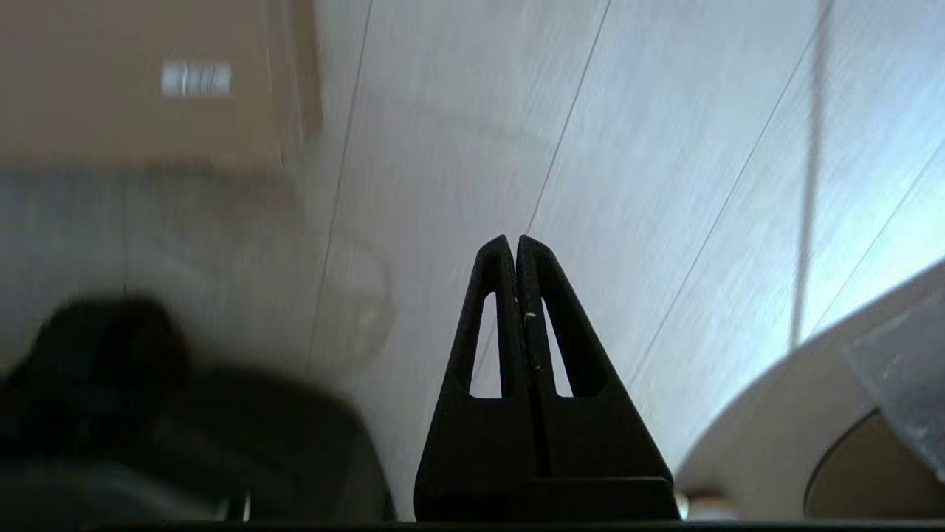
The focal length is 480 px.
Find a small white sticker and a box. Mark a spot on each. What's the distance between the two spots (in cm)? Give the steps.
Small white sticker: pixel (192, 78), depth ~ 28.9 cm
Box: pixel (162, 82), depth ~ 28.9 cm
Difference across the image ~ 1.8 cm
Depth difference = 28.9 - 28.9 = 0.0 cm
Distance = sqrt(difference across the image**2 + depth difference**2) = sqrt(1.8**2 + 0.0**2) = 1.8 cm
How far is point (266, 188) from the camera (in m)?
0.477
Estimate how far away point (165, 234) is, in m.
0.492
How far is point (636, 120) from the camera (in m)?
0.464
